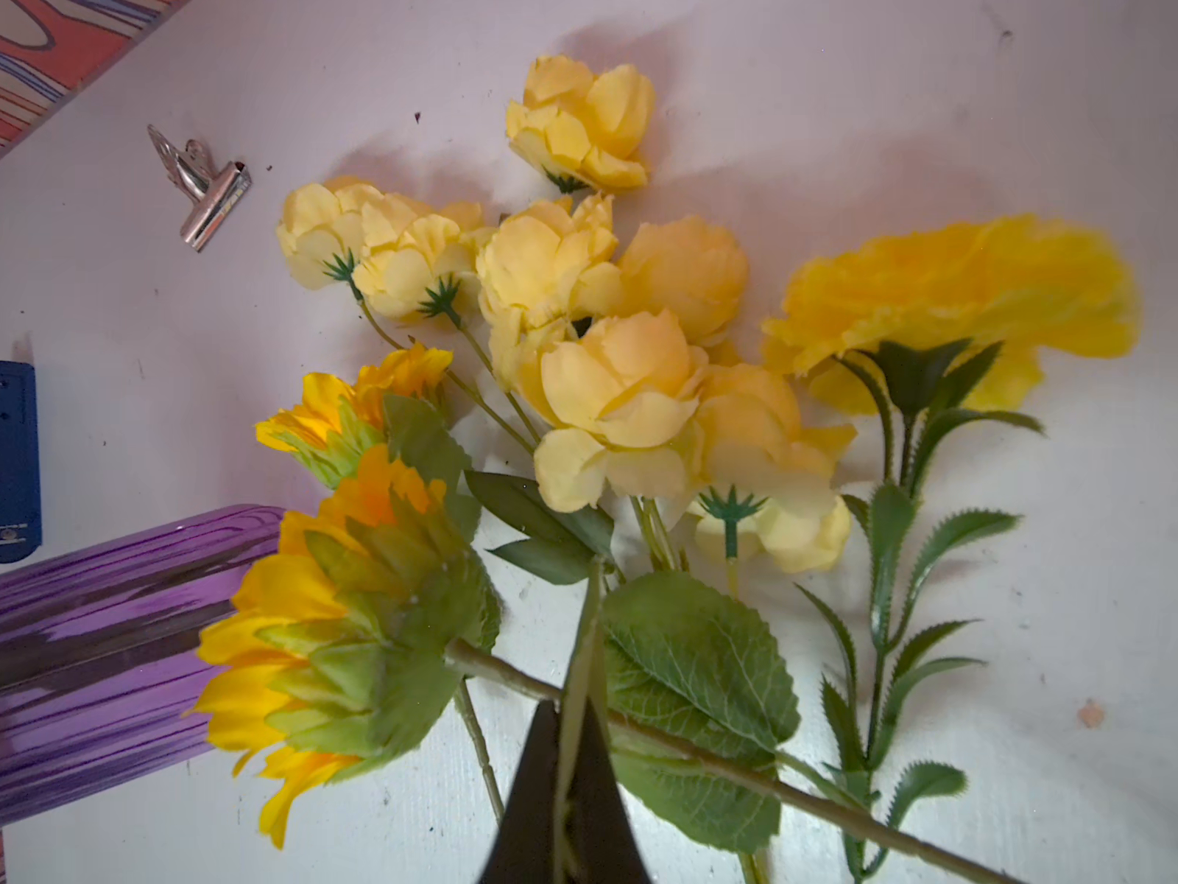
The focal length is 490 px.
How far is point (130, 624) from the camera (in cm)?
18.7
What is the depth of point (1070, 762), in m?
0.144
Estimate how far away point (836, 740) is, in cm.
15.9
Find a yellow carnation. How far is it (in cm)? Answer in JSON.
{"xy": [576, 130], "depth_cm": 16.5}
